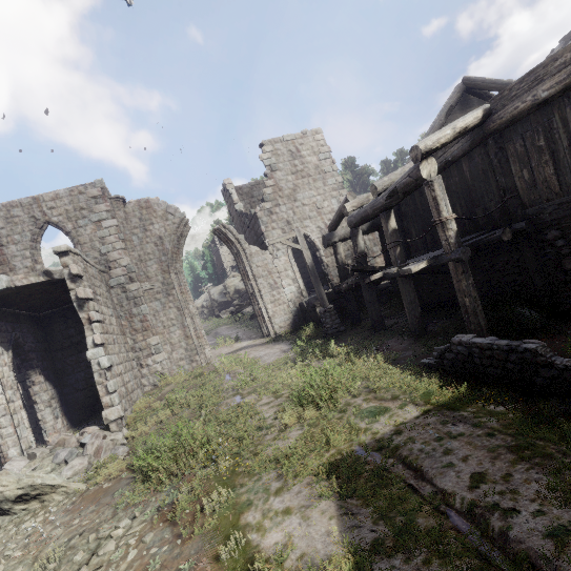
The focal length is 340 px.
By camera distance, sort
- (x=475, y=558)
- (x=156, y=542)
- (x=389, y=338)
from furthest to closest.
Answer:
1. (x=389, y=338)
2. (x=156, y=542)
3. (x=475, y=558)

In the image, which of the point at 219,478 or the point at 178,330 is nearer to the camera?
the point at 219,478

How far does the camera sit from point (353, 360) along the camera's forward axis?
31.5 feet

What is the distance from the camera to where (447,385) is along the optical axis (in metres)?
6.64

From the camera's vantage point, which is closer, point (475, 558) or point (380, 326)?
point (475, 558)

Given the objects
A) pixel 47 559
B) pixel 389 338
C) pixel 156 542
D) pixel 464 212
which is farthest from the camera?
pixel 389 338

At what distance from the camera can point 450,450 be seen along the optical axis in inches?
182

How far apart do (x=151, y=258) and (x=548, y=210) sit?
52.4 feet

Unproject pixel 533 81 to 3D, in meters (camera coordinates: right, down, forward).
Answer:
(5.42, -4.46, 7.54)

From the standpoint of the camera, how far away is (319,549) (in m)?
3.69

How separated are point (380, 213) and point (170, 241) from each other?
11290 mm

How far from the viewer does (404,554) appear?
10.9ft

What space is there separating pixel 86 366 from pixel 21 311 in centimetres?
358

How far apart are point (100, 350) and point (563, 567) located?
470 inches

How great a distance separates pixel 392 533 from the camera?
3.58 meters

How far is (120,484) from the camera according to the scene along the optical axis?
23.6 feet

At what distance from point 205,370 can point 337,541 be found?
12636 millimetres

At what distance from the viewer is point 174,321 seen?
1703cm

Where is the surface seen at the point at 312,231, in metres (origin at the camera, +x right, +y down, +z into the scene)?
(1.59, -3.15, 19.93)

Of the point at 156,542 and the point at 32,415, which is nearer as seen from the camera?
the point at 156,542

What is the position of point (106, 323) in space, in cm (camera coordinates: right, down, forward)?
(-714, 152, 1324)

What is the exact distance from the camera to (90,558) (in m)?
5.03

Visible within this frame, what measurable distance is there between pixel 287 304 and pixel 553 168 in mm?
13152
